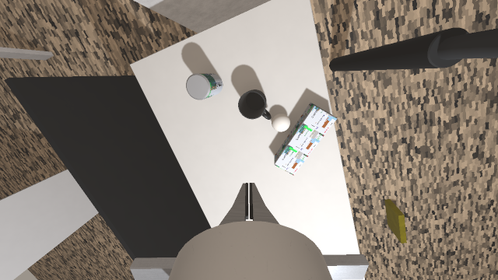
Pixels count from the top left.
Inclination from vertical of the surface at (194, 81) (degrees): 90°
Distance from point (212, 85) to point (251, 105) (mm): 152 mm
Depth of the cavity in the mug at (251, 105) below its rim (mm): 94 mm
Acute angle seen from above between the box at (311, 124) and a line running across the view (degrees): 62°
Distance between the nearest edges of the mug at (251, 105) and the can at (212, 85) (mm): 75 mm
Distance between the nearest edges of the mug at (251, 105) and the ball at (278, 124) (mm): 10 mm
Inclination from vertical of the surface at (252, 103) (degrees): 89°
